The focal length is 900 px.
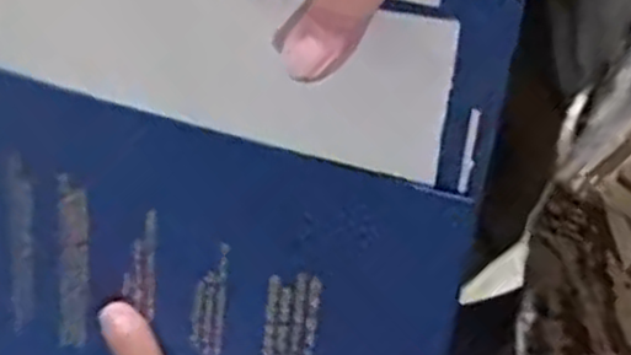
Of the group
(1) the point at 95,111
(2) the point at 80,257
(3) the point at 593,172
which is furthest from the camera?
(2) the point at 80,257

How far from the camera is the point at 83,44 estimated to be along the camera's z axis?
673mm

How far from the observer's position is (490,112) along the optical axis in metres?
0.373

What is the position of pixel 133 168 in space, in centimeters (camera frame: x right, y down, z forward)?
(-9.2, -0.4, 44.4)

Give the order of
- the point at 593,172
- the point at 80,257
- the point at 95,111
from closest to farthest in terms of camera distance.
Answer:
1. the point at 593,172
2. the point at 95,111
3. the point at 80,257

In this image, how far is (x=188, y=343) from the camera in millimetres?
476

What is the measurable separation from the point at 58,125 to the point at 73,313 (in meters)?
0.115

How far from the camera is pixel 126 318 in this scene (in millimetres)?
472

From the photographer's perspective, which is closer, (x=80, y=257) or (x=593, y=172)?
(x=593, y=172)

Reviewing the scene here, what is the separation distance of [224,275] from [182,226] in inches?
1.30

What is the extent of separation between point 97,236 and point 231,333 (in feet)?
0.296

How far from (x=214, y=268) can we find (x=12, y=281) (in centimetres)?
14.3

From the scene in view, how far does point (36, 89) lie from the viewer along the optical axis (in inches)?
17.84

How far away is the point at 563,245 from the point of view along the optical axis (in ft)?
1.462

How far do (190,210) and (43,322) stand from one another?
137 millimetres

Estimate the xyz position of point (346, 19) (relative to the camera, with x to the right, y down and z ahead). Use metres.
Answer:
(0.011, -0.061, 0.349)

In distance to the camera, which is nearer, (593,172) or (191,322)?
(593,172)

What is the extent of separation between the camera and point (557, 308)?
0.466 metres

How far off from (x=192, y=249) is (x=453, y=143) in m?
0.151

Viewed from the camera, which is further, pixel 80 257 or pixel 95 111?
pixel 80 257

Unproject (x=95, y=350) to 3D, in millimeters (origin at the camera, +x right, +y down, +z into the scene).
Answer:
(-126, 100, 506)

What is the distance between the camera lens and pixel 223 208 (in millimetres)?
440

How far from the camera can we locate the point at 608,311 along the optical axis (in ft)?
1.389
